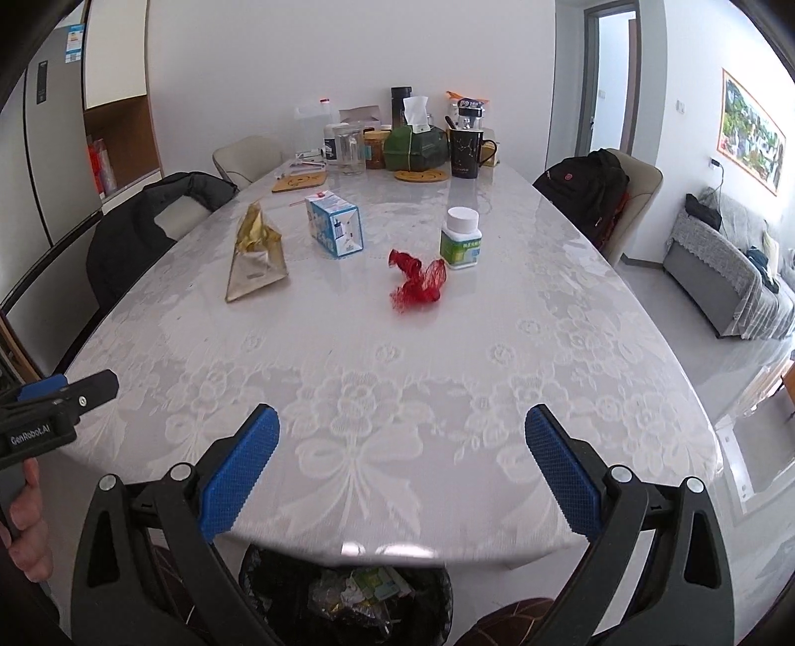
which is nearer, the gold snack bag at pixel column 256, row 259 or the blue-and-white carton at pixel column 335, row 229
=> the gold snack bag
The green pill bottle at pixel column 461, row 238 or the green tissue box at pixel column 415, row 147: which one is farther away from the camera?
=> the green tissue box
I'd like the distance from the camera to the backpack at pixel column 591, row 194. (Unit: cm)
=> roughly 75.8 cm
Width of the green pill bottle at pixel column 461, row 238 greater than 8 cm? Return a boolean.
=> false
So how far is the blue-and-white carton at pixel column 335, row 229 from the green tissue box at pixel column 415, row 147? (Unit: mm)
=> roughly 463 mm
